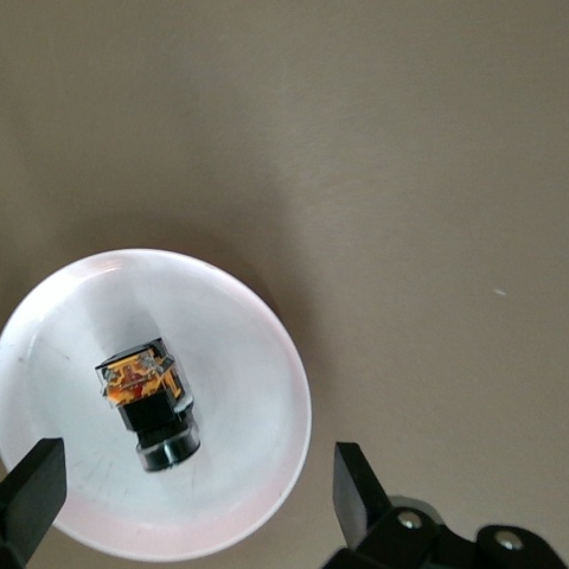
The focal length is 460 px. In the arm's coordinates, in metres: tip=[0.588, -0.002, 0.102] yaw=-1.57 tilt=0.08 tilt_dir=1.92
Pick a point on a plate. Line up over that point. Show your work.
Plate: pixel (114, 301)
Going straight down, the gripper lands at: (226, 366)
Offset right in the picture ≈ -0.063 m
Offset up in the picture ≈ 0.037 m
Picture right, in the arm's axes = (cos(yaw), sin(yaw)) = (cos(-1.57), sin(-1.57)) = (0.001, -1.000)
Picture up, in the arm's axes = (-sin(yaw), cos(yaw)) = (1.000, 0.001)
Move = offset right × picture right + offset up × picture up = -0.063 × (0.001, -1.000) + 0.037 × (1.000, 0.001) = (0.037, 0.063) m
New position = tip + move = (0.588, -0.002) + (0.037, 0.063) = (0.625, 0.061) m
Distance to move = √(0.037² + 0.063²) = 0.073 m
Lined up before moving (within 0.02 m)? 0.073 ≥ 0.02, so no
